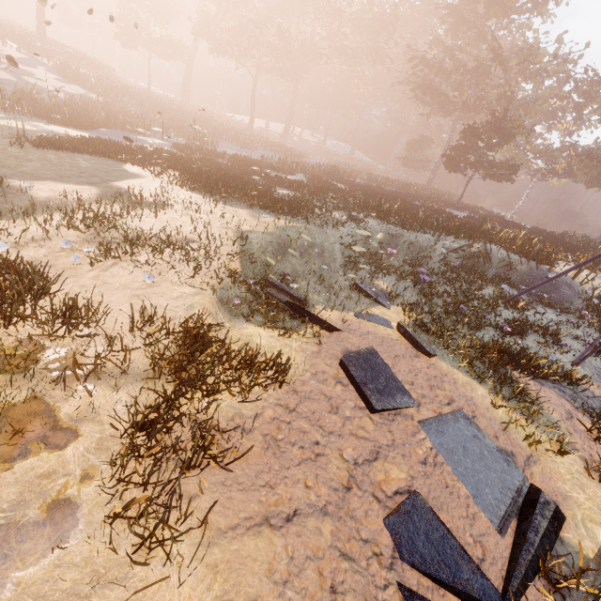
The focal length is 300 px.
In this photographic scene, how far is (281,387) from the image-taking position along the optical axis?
509 cm

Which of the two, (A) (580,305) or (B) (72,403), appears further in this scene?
(A) (580,305)

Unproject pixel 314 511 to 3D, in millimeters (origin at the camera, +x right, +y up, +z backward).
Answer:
(152, -2360, -3363)

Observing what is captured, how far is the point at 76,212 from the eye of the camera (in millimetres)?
8328

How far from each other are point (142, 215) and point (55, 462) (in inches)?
263

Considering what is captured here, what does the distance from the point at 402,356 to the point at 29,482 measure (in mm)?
6296

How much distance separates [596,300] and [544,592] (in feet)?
45.5

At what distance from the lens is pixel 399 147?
64250 mm

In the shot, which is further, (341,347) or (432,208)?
(432,208)

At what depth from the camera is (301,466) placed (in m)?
3.93

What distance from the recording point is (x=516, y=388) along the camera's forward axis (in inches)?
249

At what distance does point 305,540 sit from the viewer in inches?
119

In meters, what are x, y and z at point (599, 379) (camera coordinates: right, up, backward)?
(8.04, -2.13, -8.08)

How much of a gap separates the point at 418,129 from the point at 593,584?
6984 cm

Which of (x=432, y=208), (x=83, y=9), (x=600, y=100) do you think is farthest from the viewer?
(x=83, y=9)

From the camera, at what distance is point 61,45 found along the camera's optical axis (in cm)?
3866

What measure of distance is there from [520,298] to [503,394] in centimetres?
821

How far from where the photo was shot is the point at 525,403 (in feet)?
19.9

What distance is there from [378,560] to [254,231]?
7.92 m

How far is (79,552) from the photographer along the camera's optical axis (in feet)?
8.36

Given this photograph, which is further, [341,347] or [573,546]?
[341,347]

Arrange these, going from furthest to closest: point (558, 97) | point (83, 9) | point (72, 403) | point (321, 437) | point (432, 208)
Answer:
point (83, 9) > point (558, 97) > point (432, 208) > point (321, 437) > point (72, 403)

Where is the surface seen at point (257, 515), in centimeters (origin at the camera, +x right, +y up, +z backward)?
(-45, -227, -317)
